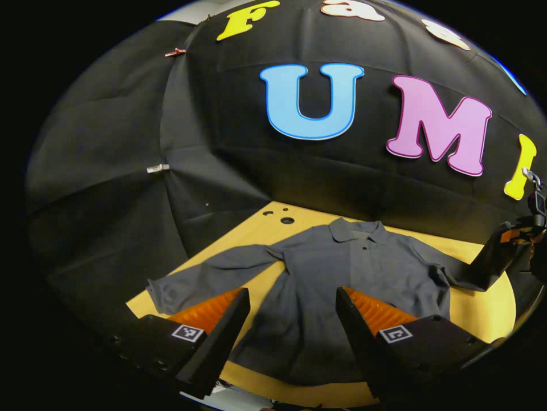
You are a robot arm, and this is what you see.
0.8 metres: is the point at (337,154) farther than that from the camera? No
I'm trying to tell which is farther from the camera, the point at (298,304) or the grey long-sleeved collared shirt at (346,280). grey long-sleeved collared shirt at (346,280)
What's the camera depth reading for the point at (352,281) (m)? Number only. 0.380
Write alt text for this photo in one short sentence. A wrist-camera view of a dark garment spread on a yellow table, with colourful letters on a black backdrop.
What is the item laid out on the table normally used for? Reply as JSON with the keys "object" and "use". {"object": "shirt", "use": "wearing on the upper body"}
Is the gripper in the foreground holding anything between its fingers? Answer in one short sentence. No, its two fingers are open with nothing gripped between them.
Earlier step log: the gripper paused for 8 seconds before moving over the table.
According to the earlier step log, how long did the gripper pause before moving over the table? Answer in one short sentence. The gripper paused for 8 seconds.
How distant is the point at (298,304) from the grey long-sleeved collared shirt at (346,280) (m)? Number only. 0.141
